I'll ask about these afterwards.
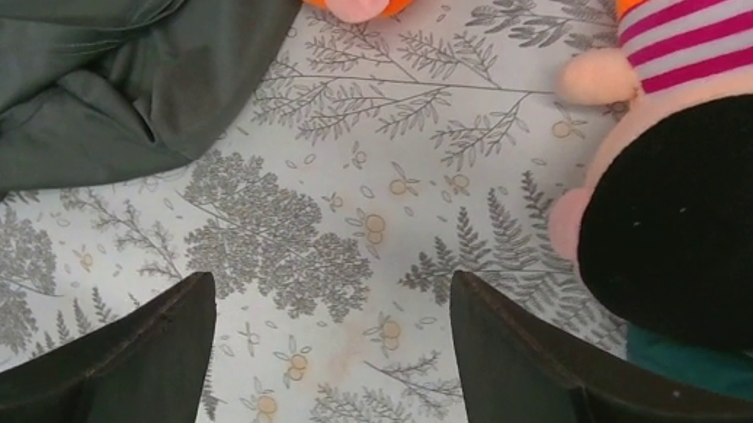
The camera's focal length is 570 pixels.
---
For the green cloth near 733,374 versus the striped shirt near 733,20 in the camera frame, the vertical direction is down.
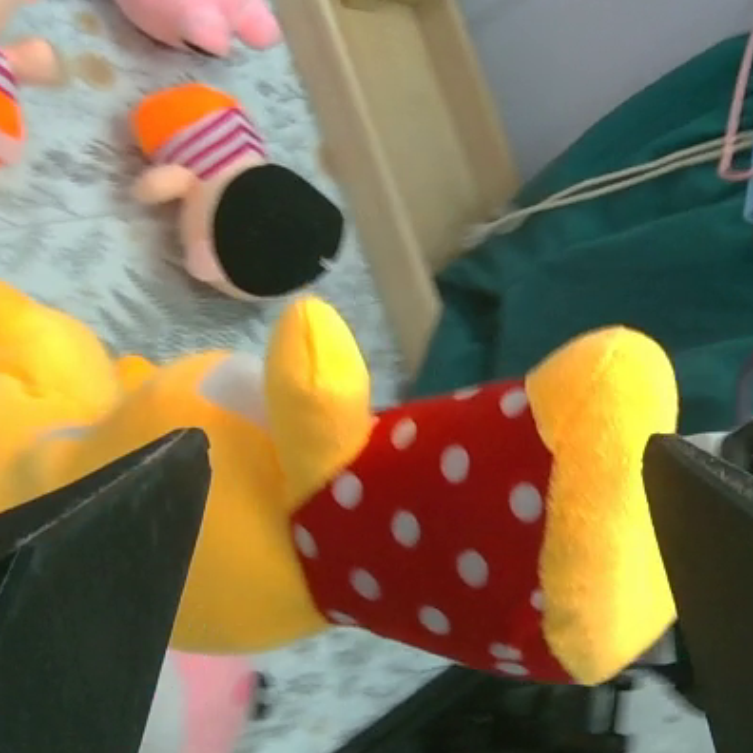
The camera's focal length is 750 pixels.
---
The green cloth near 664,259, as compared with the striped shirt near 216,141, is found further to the right in the image.
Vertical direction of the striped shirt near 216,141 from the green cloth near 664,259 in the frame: up
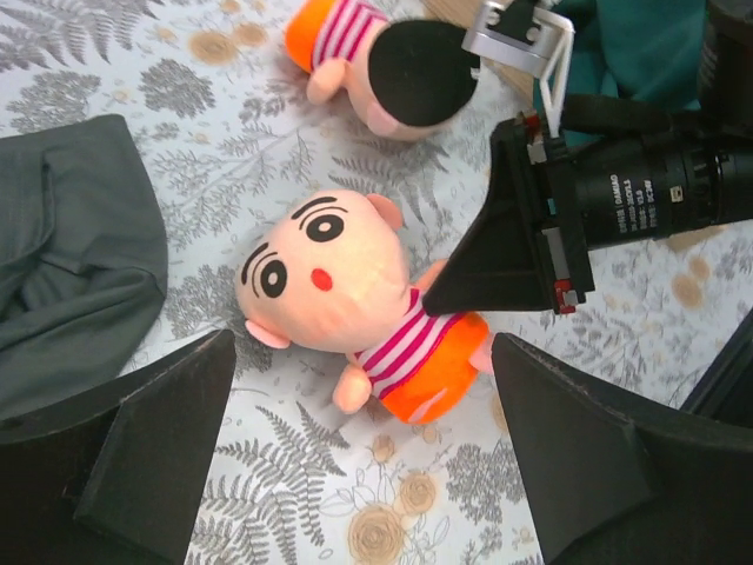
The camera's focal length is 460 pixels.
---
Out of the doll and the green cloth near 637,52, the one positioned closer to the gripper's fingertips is the doll.
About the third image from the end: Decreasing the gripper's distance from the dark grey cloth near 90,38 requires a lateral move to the left.
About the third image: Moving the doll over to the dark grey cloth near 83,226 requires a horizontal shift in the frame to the left.
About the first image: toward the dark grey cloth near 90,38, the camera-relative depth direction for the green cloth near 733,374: farther
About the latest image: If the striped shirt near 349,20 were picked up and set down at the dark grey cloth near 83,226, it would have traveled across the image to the left.
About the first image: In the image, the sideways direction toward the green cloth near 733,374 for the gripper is right.
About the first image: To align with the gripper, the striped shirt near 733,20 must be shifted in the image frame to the left.
